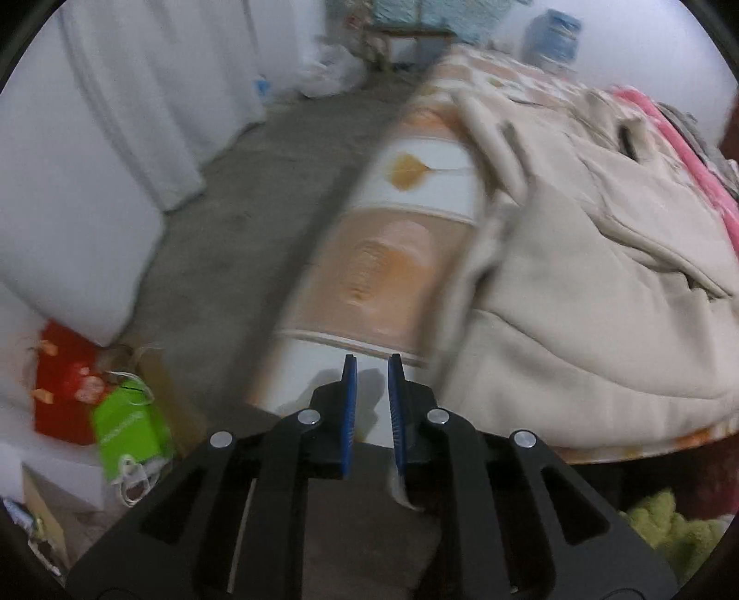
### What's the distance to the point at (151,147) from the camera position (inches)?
Its depth is about 27in.

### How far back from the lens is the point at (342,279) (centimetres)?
I'd estimate 17cm.

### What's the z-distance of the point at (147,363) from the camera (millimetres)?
530mm, roughly.

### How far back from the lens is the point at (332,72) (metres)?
That's 1.20m.

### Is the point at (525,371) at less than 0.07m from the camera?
No

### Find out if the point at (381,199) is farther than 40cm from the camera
No

